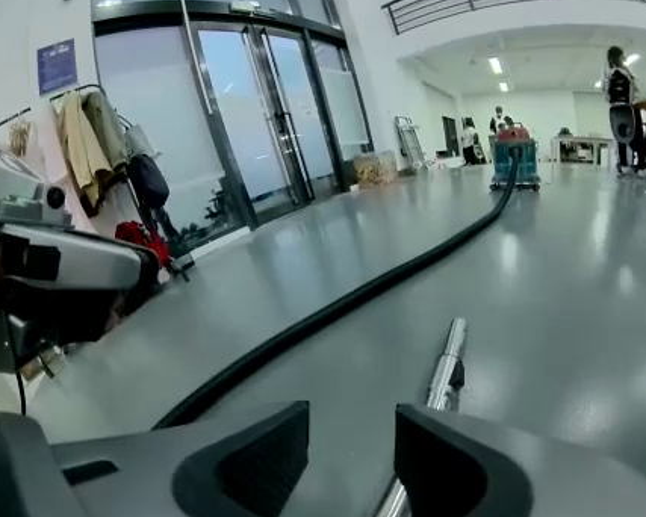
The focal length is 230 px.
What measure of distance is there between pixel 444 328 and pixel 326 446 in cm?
30.0

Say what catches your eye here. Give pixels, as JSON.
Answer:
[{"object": "cleaner", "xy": [513, 160]}]

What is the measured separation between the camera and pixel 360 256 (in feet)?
2.92

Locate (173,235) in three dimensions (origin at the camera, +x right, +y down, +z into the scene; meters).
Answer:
(-1.378, -0.246, 1.965)

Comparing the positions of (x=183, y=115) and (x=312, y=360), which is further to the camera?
(x=183, y=115)

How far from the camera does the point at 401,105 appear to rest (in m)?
4.05

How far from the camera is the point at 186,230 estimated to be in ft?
6.88

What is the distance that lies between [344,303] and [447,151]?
8.01 m

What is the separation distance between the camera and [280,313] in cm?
66.0

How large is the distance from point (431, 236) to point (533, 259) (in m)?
0.41

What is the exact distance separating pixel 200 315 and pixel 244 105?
2.52m

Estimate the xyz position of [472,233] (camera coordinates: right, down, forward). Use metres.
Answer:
(0.547, -0.107, 0.747)

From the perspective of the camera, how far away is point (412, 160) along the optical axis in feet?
13.47

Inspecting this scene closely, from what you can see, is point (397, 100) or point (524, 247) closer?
point (524, 247)

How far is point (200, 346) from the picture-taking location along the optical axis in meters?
0.62

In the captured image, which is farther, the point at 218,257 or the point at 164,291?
the point at 218,257

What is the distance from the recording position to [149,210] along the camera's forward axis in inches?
55.92

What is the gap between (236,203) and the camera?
2.43 meters
